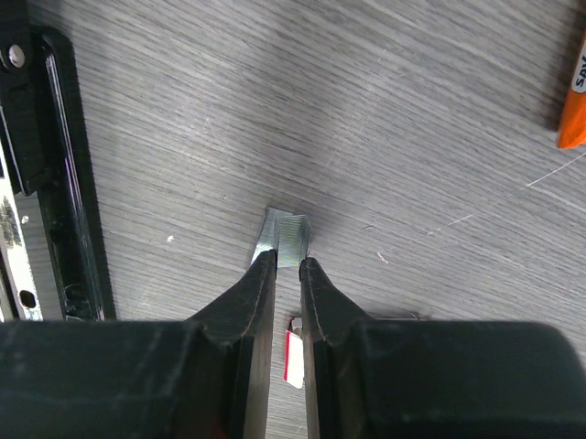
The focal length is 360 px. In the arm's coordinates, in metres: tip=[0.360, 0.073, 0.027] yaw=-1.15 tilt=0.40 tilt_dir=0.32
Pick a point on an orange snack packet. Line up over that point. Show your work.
Orange snack packet: at (569, 137)
Spot straight below the gripper: (287, 254)
Error right in the image: about 0.097 m
Error up in the image: about 0.054 m
Image right, in the arm's axes = (cos(yaw), sin(yaw)) = (cos(-1.15), sin(-1.15)) = (0.408, -0.913)
Image up, in the arm's axes = (-sin(yaw), cos(yaw)) = (0.913, 0.408)
Move = error right * image right + error up * image up = 0.097 * (0.408, -0.913) + 0.054 * (0.913, 0.408) = (0.089, -0.067) m
Goal = tip + move = (0.360, 0.073) + (0.089, -0.067) = (0.449, 0.006) m
Length of the move = sqrt(0.089^2 + (-0.067)^2) = 0.111 m
Already lined up (within 0.02 m)? 0.111 >= 0.02, so no
